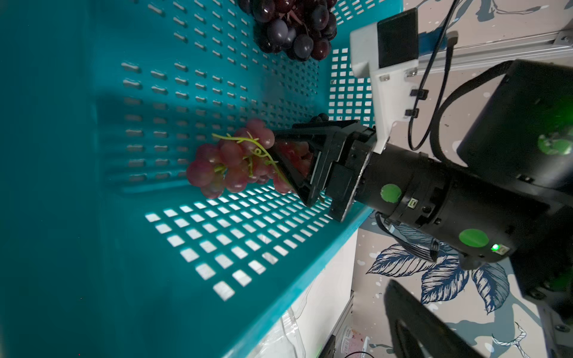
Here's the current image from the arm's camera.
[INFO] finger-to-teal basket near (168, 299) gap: 1.9in.
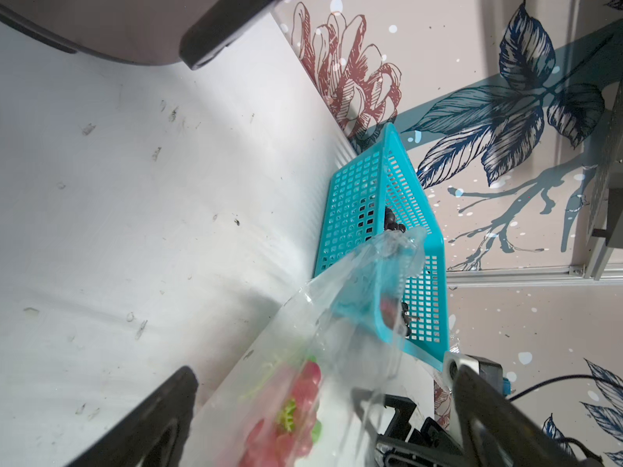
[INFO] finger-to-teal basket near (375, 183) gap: 9.9in.
